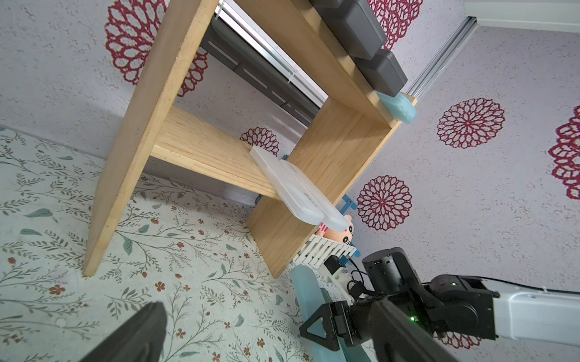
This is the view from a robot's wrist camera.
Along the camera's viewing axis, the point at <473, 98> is 0.818 m out.
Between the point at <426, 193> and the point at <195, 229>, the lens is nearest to the point at <195, 229>.
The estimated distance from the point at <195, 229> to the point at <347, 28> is 0.457 m.
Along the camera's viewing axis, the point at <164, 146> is 0.268 m out.
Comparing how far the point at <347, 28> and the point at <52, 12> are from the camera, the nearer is the point at <347, 28>.
